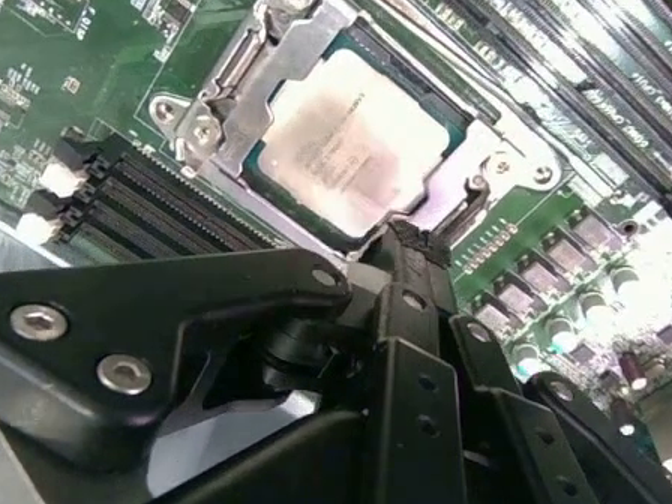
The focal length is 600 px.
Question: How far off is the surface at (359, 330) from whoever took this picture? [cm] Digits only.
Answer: 11.1

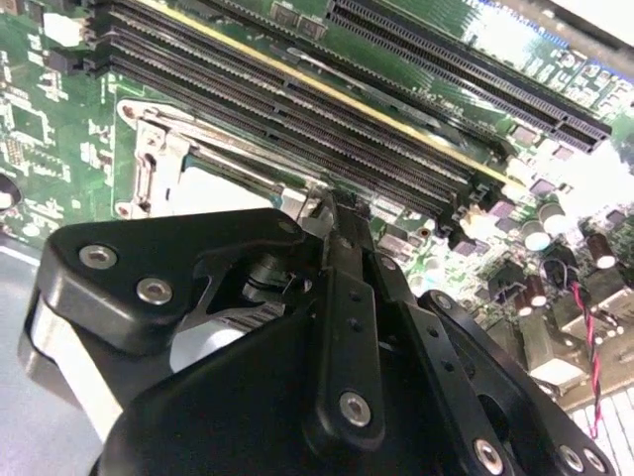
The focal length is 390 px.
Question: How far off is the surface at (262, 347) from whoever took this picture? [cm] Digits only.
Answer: 7.4

